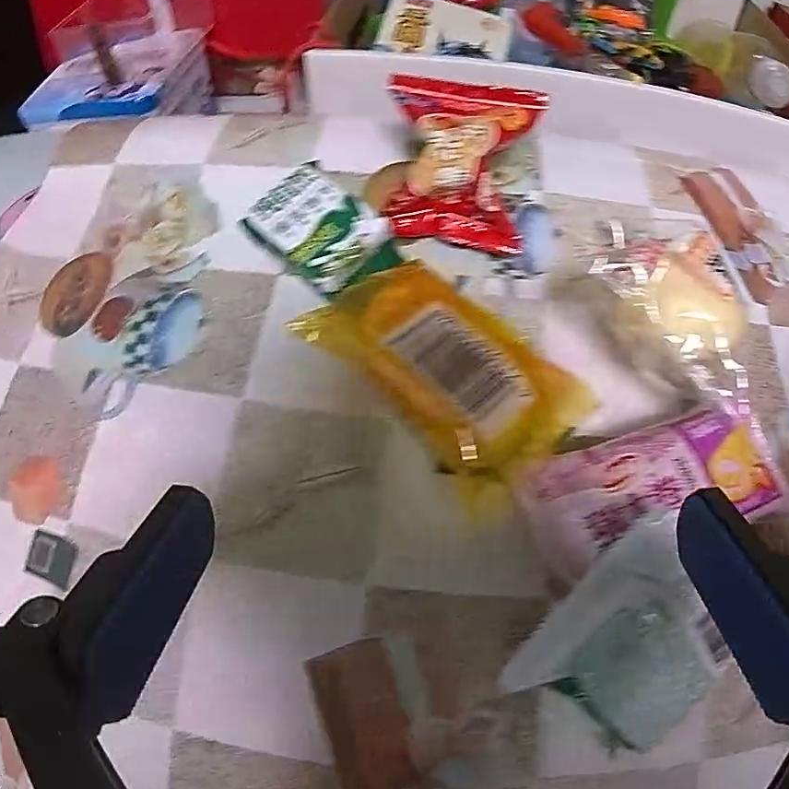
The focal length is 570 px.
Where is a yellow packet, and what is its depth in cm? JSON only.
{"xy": [492, 407], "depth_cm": 17.5}
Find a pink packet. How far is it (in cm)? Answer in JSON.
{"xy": [580, 499], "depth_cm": 17.7}
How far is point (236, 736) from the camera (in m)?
0.146
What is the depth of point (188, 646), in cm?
16.2
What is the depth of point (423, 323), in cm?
19.3
